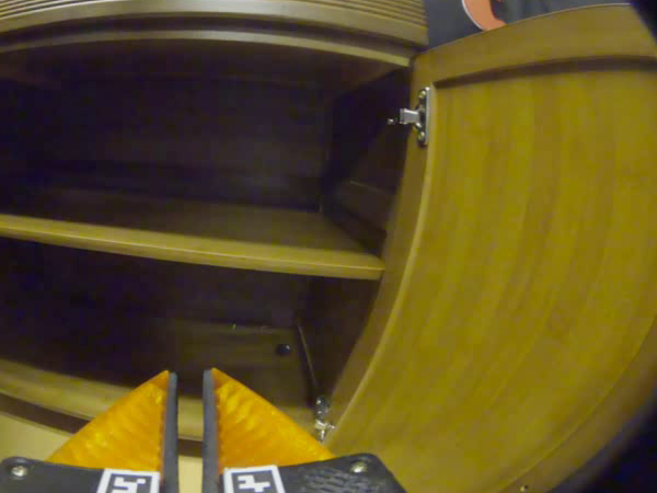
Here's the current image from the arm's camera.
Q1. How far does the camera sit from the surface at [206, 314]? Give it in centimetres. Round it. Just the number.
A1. 68

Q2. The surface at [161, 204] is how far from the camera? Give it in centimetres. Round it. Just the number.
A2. 44

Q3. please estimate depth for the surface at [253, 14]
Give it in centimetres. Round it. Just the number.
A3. 22

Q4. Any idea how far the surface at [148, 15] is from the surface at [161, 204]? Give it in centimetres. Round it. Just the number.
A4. 31

